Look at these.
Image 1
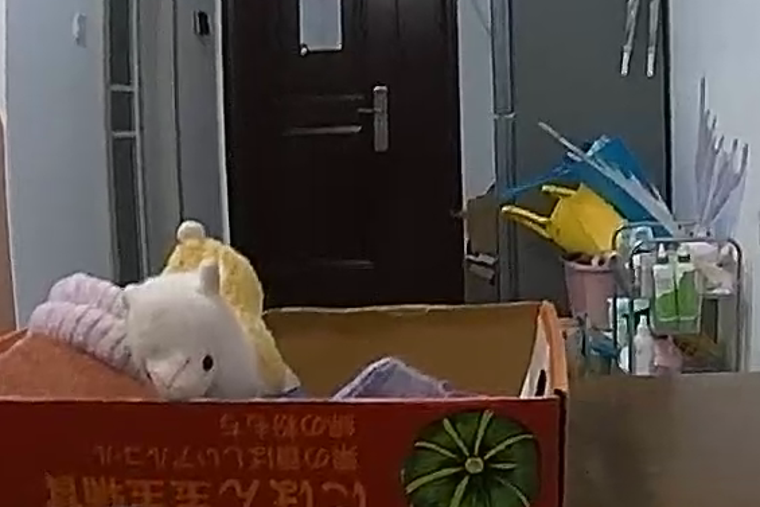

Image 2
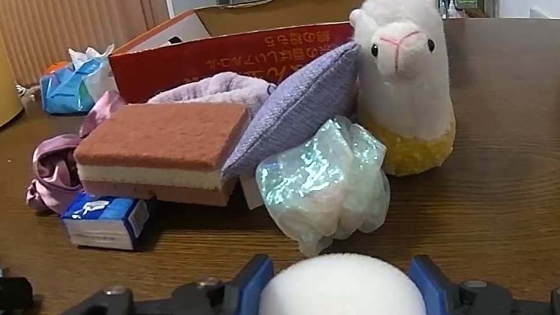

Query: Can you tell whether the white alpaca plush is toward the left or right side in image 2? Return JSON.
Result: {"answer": "right"}
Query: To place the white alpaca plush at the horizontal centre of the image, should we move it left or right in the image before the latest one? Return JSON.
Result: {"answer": "right"}
